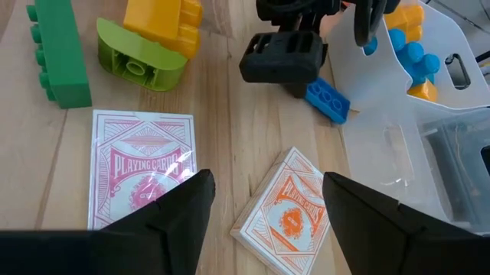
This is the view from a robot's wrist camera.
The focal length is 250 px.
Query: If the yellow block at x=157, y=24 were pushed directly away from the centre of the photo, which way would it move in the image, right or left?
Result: Left
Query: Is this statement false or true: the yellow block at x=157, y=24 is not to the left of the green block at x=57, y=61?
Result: True
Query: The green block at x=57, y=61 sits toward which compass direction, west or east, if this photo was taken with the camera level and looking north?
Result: West
